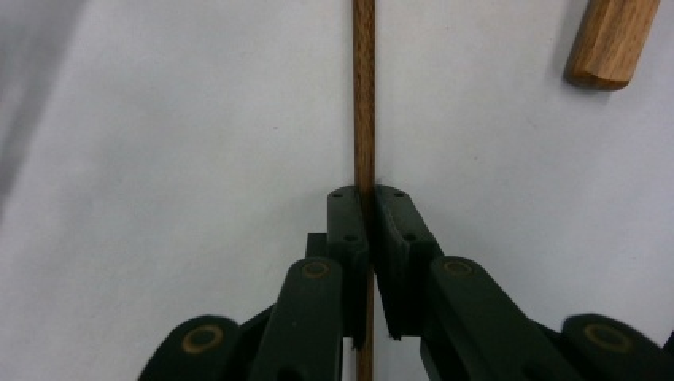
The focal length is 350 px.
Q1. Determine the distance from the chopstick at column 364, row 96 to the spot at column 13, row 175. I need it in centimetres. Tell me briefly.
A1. Estimated: 11.1 cm.

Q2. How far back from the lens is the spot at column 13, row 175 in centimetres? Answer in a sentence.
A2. Its depth is about 10.6 cm.

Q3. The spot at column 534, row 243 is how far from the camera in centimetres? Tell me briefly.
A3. About 11.2 cm.

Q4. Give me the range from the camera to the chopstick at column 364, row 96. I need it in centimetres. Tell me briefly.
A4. 10.5 cm, roughly.

